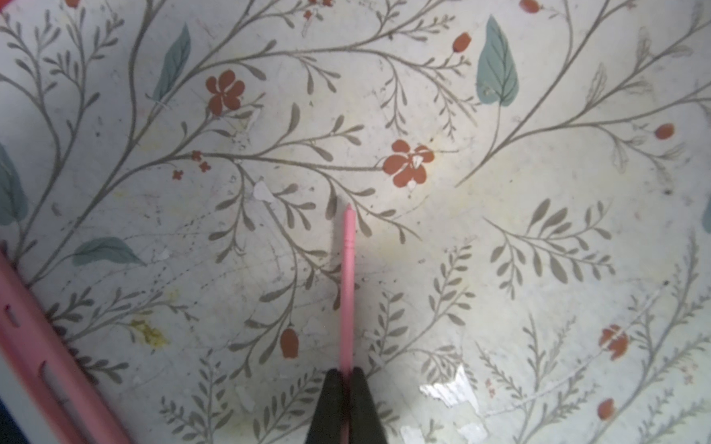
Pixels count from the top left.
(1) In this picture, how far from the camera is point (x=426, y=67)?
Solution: 107 millimetres.
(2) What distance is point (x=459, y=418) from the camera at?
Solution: 104 millimetres.
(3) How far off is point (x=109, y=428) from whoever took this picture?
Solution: 93 millimetres.
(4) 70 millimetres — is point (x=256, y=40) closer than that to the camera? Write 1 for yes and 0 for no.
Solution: 0
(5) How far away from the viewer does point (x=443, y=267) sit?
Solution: 105 millimetres.
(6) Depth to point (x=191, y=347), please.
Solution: 98 millimetres.
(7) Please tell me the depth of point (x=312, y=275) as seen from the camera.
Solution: 102 millimetres.
